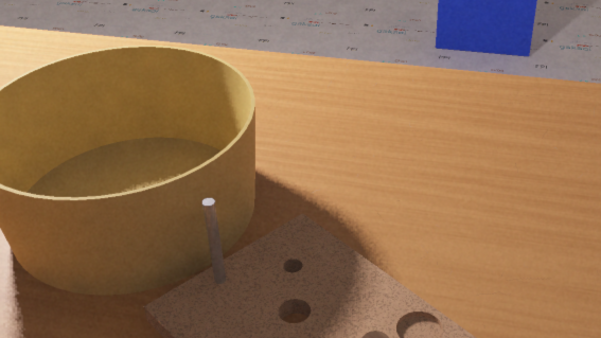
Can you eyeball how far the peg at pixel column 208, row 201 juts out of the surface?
0.065 m.

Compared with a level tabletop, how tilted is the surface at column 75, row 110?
85°.

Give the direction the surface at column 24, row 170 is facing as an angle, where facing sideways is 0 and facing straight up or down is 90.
6°.

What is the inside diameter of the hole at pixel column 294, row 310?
0.020 m.

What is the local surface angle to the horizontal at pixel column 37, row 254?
84°.

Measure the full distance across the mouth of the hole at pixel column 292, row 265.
0.013 m.

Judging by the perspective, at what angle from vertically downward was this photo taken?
53°.

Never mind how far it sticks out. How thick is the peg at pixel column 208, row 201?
0.007 m.

